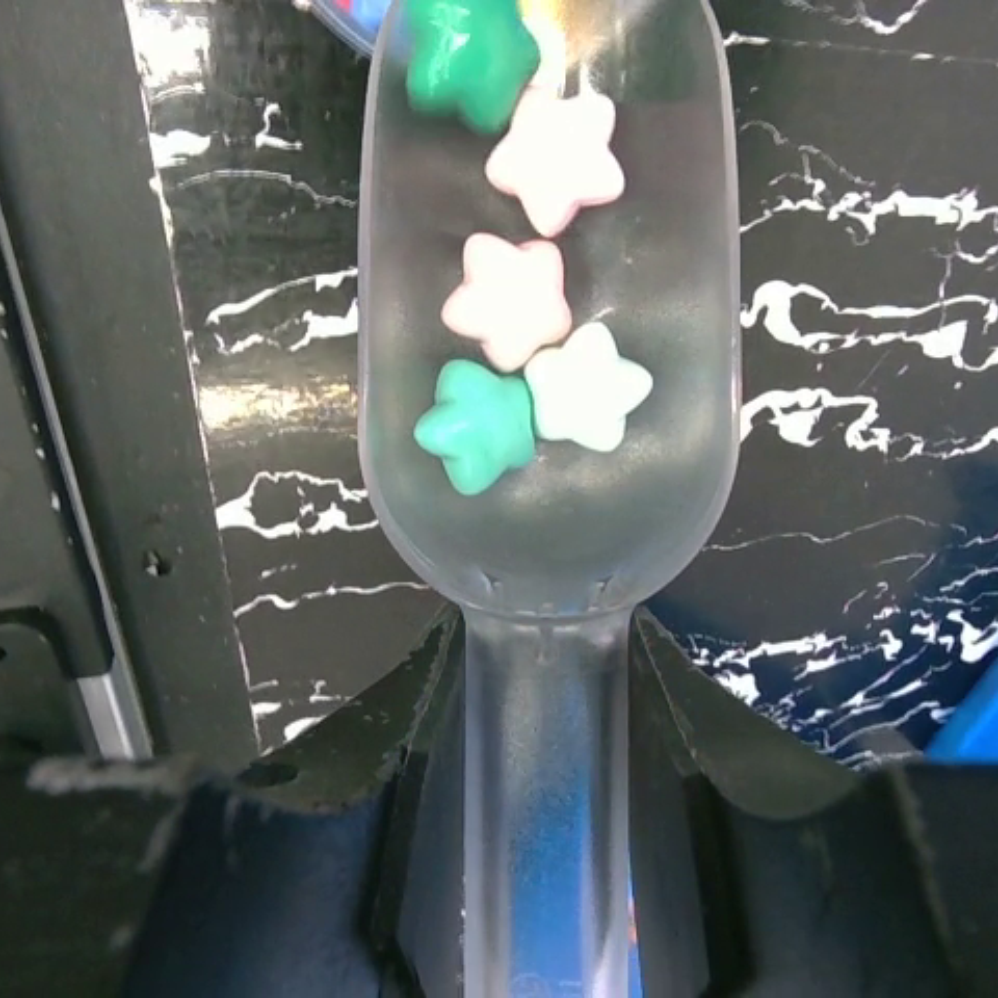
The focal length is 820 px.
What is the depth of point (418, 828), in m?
0.07
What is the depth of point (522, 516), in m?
0.12
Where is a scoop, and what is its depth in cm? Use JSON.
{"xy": [552, 552], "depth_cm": 11.8}
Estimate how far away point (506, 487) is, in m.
0.12
